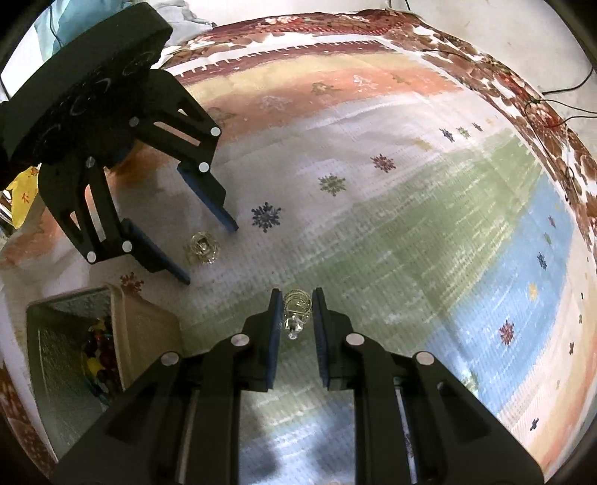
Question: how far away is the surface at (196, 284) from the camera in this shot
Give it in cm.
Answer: About 14.1 centimetres from the camera.

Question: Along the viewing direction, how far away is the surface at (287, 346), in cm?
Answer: Somewhere near 12.6 centimetres.

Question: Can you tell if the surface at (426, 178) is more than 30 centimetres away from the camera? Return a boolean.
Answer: False

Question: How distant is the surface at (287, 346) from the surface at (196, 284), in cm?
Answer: roughly 7.2 centimetres

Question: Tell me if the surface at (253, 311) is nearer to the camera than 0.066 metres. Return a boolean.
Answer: False

